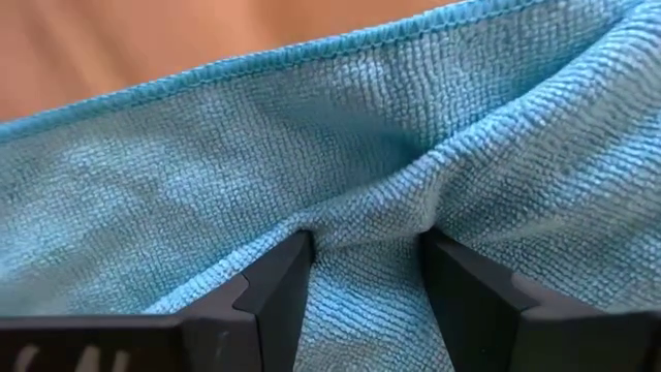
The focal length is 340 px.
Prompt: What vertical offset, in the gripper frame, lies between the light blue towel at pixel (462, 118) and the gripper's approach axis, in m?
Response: Up: 0.041 m

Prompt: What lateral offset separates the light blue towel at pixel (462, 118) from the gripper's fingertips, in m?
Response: Right: 0.026 m

